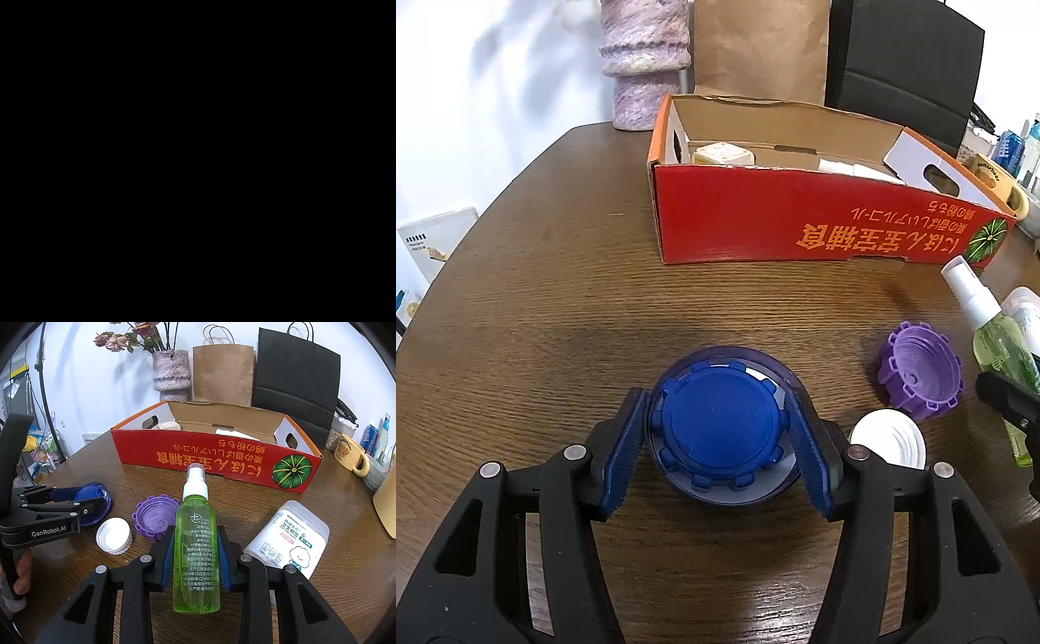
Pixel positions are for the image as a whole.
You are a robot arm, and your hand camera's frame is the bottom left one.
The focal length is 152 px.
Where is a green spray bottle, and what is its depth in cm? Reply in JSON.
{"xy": [196, 545], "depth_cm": 9.3}
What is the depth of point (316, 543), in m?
0.093
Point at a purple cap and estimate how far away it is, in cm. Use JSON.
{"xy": [155, 517], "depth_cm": 15.5}
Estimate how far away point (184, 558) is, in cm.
8.9
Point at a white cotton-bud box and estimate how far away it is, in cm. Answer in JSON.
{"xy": [289, 537], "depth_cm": 10.1}
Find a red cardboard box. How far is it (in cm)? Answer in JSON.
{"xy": [210, 460], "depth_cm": 20.4}
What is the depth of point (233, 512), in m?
0.177
